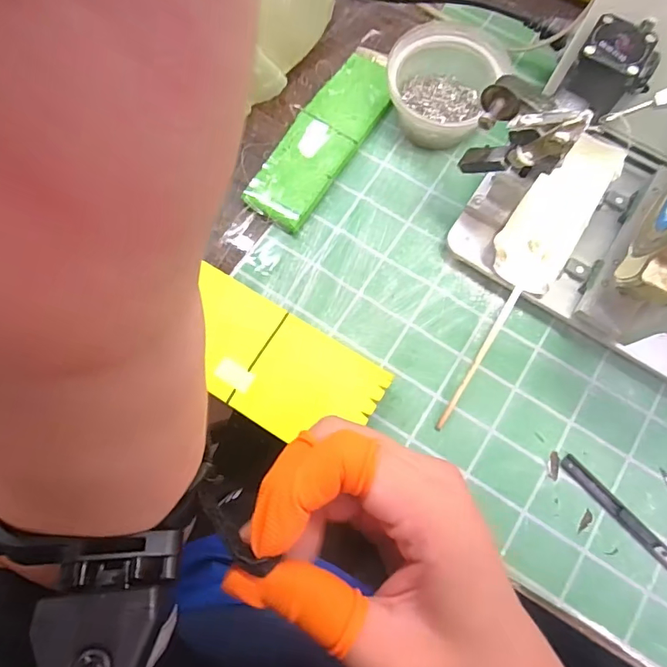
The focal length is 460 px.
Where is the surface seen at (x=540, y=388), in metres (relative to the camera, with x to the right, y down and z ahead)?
(0.162, 0.043, 0.364)

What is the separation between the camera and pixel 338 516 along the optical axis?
20.2 cm

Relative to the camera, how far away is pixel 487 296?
383mm

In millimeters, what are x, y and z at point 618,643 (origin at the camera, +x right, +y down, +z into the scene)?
(194, 211, 317)

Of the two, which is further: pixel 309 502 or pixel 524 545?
pixel 524 545

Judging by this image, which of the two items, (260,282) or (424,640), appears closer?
(424,640)

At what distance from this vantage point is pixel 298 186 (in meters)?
0.397

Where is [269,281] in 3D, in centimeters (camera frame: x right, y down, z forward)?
(-5.3, -4.3, 38.6)

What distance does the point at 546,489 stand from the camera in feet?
1.125

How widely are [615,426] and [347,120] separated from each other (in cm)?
33.6

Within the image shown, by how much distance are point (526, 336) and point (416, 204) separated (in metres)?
0.145

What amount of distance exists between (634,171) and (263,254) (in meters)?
0.315

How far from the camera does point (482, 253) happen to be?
0.370 m

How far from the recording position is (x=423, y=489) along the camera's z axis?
0.166 m

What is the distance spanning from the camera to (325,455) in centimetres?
16.5

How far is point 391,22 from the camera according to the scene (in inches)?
18.09

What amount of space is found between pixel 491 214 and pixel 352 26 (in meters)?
0.252

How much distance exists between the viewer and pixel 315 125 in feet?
1.347

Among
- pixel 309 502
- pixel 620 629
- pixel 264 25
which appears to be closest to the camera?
pixel 309 502

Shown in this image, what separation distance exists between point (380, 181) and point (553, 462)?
0.881ft

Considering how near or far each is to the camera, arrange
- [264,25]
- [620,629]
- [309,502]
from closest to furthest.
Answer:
1. [309,502]
2. [620,629]
3. [264,25]

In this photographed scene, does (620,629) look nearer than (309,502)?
No

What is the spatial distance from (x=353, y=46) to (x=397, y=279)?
9.68 inches
